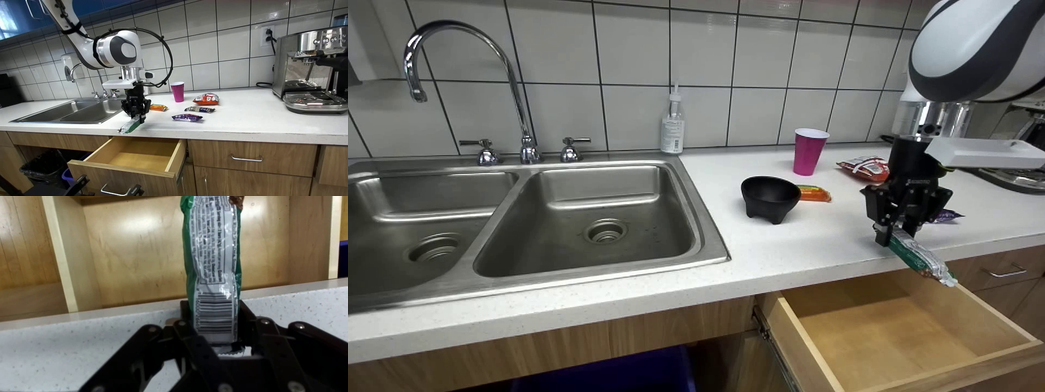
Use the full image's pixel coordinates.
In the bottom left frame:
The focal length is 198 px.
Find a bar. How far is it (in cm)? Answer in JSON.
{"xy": [214, 250], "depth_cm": 13.7}
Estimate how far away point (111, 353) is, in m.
0.213
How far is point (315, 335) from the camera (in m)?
0.110
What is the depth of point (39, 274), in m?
1.037
